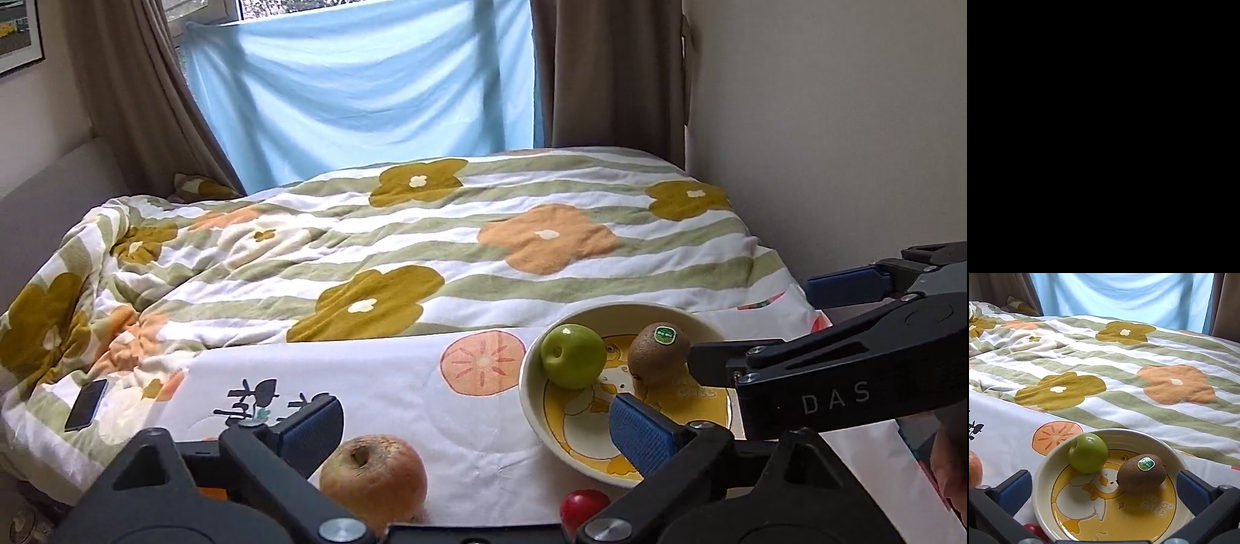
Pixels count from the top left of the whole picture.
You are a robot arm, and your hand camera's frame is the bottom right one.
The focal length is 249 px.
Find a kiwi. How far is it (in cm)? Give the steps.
Position in the image: (1141, 474)
Edges: (1118, 484), (1164, 465)
Apparent size = √((1164 - 1118)² + (484 - 465)²) = 50 px
True size ≈ 6.3 cm
Distance from the camera = focal length × true size / apparent size = 249 × 6.3 / 50 = 31.4 cm
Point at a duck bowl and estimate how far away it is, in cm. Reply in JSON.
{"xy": [1046, 476], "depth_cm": 31.3}
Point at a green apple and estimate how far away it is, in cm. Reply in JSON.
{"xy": [1088, 452], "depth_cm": 31.5}
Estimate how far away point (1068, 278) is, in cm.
151.7
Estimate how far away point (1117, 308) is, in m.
1.537
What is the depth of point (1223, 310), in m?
1.166
